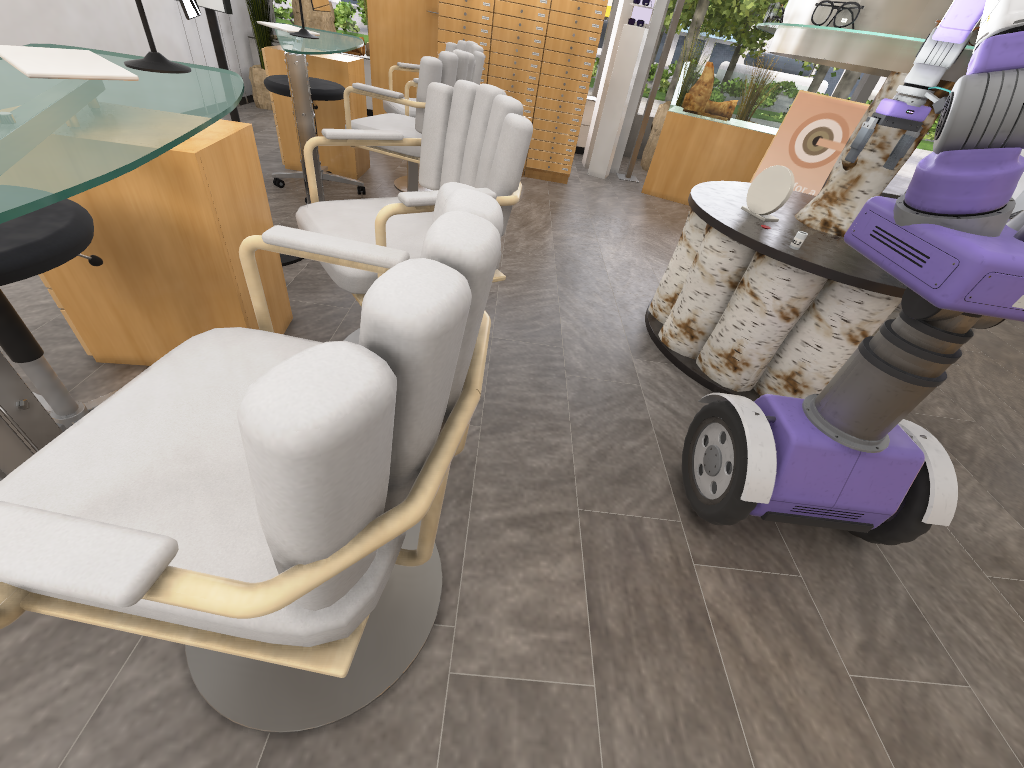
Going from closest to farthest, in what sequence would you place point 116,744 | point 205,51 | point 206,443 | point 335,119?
point 206,443 < point 116,744 < point 335,119 < point 205,51

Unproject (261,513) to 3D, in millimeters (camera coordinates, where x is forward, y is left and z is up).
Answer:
(303, 177, -92)

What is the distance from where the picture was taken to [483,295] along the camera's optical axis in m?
0.407

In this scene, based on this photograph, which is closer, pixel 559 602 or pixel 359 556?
pixel 359 556

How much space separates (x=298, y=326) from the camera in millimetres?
1641

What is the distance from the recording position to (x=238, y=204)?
120.5 cm

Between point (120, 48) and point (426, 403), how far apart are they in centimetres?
413.6

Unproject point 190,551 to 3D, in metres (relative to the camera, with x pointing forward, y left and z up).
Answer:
(0.480, 0.360, -0.188)

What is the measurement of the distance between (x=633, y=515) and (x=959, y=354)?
790mm

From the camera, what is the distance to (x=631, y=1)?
3.416 m

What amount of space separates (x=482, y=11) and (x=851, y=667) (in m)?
3.886

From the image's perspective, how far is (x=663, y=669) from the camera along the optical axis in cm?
92.5

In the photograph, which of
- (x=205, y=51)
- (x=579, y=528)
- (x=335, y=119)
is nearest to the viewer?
(x=579, y=528)

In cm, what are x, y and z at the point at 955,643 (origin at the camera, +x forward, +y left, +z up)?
(106.8, -110.5, -64.7)

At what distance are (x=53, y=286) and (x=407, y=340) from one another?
4.913 ft

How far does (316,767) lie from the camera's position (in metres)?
0.730

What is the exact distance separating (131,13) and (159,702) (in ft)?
13.588

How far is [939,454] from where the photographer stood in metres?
1.063

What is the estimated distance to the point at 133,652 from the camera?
81.2cm

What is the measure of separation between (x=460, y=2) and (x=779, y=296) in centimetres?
300.6

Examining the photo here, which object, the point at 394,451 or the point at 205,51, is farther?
the point at 205,51

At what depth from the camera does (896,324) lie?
2.984 feet

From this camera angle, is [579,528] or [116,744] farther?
[579,528]
